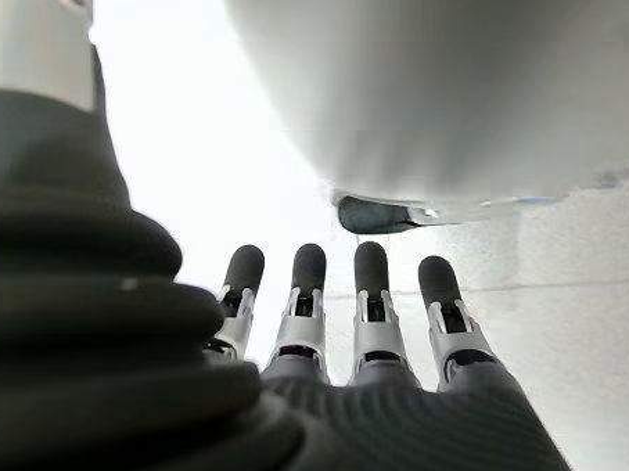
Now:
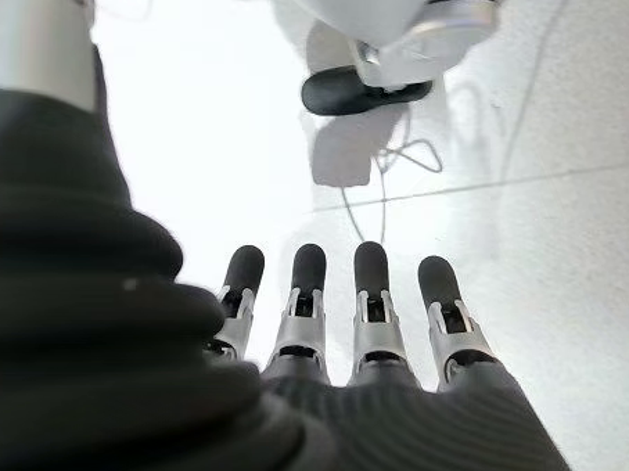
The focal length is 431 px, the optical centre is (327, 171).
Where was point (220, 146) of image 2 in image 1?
[176, 231]
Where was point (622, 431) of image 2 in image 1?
out of view
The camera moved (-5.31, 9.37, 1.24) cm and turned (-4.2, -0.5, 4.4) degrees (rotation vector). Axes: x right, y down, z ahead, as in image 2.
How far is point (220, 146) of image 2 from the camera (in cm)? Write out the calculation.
Same point in image 1: (176, 231)
Lens distortion: small
Without the rotation = (176, 231) rotated by (4.2, 0.5, -4.4) degrees = (185, 210)
Parallax in y = 210 - 146 = 64 px
Pixels from centre = 210 - 171 = 39 px
Depth = (focal length * move down - pixels from centre * move ahead) / parallax = (431 * 9.37 - 39 * 1.24) / 64 = (4038.47 - 48.36) / 64 = 3990.11 / 64 = 62.3 cm
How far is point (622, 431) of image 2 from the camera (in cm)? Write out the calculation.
Same point in image 1: out of view, so can't triangulate
Estimated depth ≈ 59.4 cm
